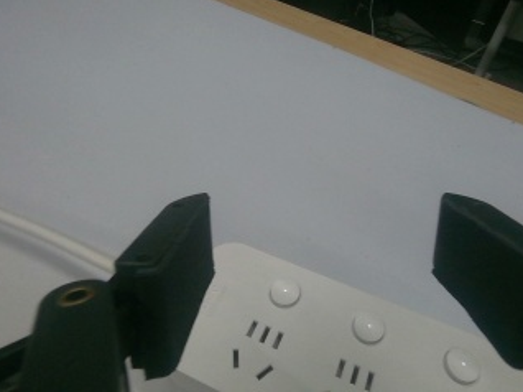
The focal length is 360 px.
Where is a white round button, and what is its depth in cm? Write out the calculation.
Location: (367, 325)
Endpoints: (352, 328), (384, 328)
Size in the image = 384 - 352 = 32 px
Real size ≈ 1.4 cm
Distance = focal length × real size / size in the image = 360 × 1.4 / 32 = 15.7 cm
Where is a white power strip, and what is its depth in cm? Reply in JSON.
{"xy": [295, 333], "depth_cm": 15.9}
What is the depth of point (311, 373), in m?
0.149
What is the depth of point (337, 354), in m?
0.154
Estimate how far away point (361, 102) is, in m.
0.331
